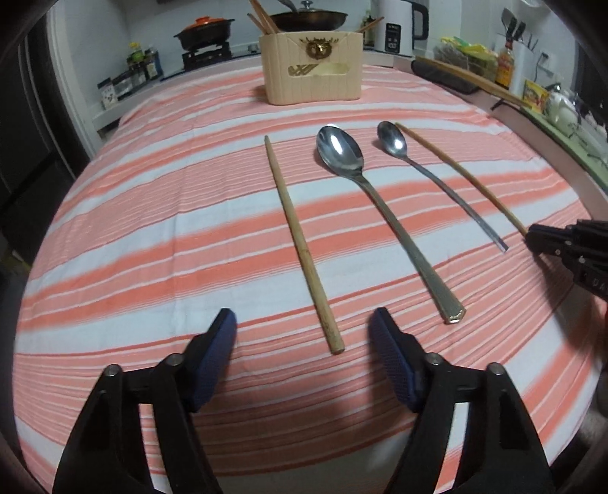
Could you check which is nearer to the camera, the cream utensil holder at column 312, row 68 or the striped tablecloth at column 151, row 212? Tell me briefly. That's the striped tablecloth.
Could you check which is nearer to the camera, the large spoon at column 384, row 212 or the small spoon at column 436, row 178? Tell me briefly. That's the large spoon.
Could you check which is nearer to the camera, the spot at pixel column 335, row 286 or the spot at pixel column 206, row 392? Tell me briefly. That's the spot at pixel column 206, row 392.
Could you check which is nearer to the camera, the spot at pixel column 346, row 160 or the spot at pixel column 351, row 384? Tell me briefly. That's the spot at pixel column 351, row 384.
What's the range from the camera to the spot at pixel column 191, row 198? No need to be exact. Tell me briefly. Approximately 8 inches.
